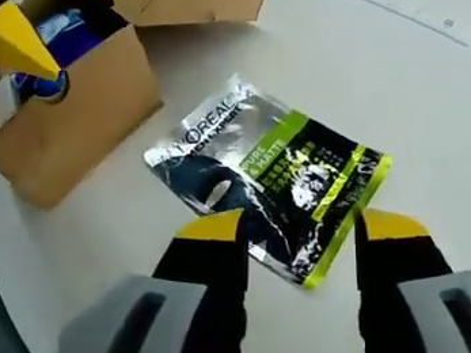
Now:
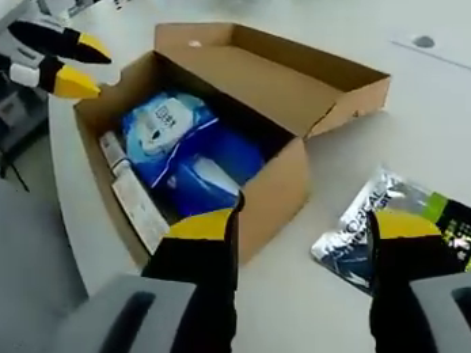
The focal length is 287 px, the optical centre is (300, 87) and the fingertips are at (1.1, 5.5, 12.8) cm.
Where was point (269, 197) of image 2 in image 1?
[102, 90]
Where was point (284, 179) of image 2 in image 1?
[115, 70]
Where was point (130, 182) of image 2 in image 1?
[5, 84]
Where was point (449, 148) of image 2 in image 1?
[323, 69]
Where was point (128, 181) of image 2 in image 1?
[3, 84]
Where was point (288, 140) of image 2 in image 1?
[120, 28]
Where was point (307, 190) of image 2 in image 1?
[152, 94]
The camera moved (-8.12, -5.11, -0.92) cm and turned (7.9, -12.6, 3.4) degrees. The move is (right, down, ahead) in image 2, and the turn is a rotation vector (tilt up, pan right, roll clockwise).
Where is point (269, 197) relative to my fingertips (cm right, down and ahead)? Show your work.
Match in image 1: (102, 90)
Lens distortion: too large to triangulate
Depth by eye ≈ 20.6 cm
Right of the camera ≈ -2.4 cm
Down from the camera ≈ 8.4 cm
From the fingertips = (right, down, depth) - fingertips = (-2.4, 8.4, 20.6) - (1.1, 5.5, 12.8) = (-3.5, 2.9, 7.8) cm
If I closed now, would that point be between the fingertips? no
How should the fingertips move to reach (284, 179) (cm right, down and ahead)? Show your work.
Match in image 1: (115, 70)
Lens distortion: too large to triangulate
Depth by eye ≈ 21.3 cm
Right of the camera ≈ -1.3 cm
Down from the camera ≈ 7.1 cm
From the fingertips = (right, down, depth) - fingertips = (-1.3, 7.1, 21.3) - (1.1, 5.5, 12.8) = (-2.4, 1.6, 8.5) cm
If I closed now, would that point be between the fingertips? no
